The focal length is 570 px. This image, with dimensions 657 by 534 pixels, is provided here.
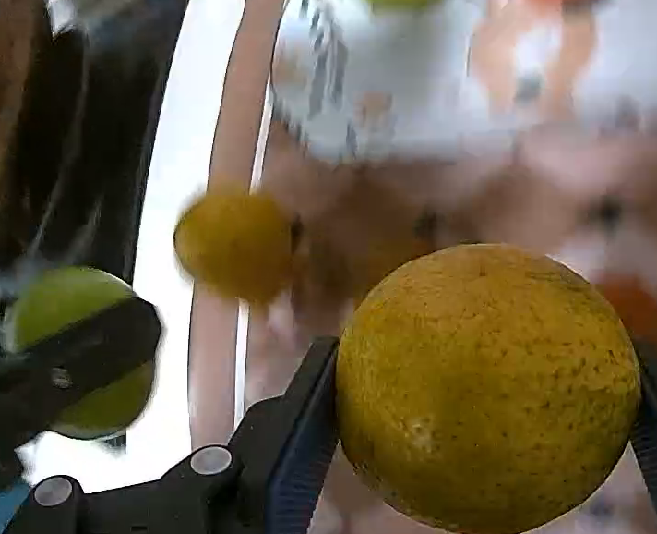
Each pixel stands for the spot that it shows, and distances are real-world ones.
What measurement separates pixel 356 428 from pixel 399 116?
0.197 m

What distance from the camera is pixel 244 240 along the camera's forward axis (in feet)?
0.889

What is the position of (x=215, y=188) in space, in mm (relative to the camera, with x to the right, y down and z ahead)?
(-58, -37, 282)

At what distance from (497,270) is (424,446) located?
0.032m

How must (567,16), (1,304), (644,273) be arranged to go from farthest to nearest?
(1,304), (567,16), (644,273)

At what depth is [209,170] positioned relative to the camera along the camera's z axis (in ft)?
1.214

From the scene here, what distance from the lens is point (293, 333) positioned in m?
0.302

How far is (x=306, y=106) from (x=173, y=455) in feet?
0.789

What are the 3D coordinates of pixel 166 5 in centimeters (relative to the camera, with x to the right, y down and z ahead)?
(-15.8, -22.4, 46.2)

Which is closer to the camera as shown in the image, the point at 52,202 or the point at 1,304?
the point at 52,202

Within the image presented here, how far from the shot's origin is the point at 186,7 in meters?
0.441

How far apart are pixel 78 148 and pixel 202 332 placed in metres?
0.197

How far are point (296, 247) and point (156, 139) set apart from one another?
19.1 centimetres

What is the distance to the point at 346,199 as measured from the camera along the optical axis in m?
0.291

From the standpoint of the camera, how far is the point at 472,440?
78mm

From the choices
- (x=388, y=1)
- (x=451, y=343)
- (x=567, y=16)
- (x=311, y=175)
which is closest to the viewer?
(x=451, y=343)

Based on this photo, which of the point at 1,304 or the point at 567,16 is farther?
the point at 1,304

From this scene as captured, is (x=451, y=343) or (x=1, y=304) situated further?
(x=1, y=304)

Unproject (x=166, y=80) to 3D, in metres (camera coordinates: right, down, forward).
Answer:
(-0.138, -0.143, 0.435)

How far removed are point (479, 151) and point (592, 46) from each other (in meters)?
0.069

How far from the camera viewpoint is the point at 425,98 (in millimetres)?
257

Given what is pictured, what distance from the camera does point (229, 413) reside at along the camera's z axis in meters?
0.329

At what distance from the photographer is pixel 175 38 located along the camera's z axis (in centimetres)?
43.7
